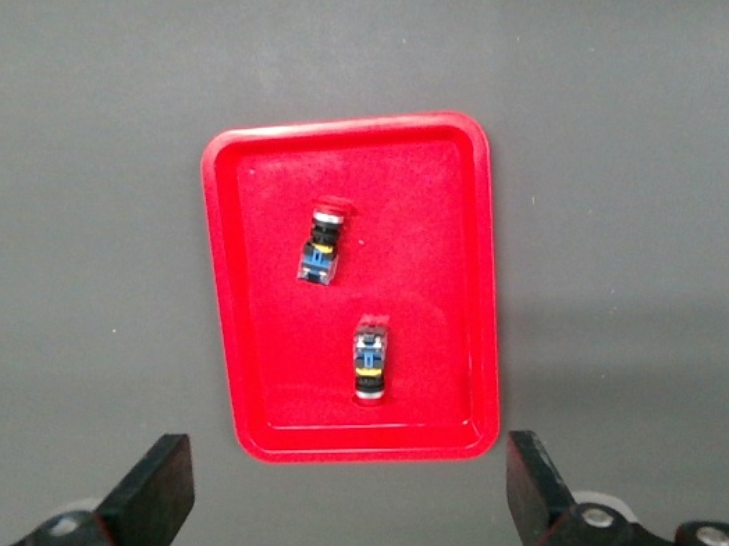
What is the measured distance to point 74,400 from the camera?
0.605 metres

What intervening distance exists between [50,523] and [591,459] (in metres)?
0.542

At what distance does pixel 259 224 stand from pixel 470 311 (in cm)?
22.5

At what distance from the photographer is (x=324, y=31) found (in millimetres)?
495

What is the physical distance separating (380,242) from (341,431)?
204mm

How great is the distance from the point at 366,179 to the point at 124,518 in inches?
16.74

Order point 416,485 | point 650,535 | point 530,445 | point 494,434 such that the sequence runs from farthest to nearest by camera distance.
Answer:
point 416,485, point 494,434, point 530,445, point 650,535

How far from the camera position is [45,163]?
0.555m

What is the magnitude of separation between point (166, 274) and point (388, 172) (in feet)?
0.826

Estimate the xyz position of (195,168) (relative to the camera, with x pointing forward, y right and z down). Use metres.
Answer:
(0.536, -0.166, -0.103)

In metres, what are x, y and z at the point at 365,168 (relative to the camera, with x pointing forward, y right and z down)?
(0.513, 0.001, -0.100)

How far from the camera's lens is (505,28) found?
1.556ft

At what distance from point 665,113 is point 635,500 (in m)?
0.387

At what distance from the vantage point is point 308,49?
1.641 ft

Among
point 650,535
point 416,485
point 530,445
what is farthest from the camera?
point 416,485

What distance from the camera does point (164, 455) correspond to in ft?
0.454

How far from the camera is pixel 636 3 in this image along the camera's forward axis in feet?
1.496

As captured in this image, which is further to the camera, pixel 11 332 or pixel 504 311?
pixel 11 332

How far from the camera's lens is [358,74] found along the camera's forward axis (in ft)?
1.636

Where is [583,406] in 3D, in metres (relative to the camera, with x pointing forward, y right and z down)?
(0.533, 0.220, 0.134)

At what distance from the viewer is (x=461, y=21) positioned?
478 millimetres

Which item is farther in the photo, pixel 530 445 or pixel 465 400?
pixel 465 400

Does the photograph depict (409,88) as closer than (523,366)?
Yes
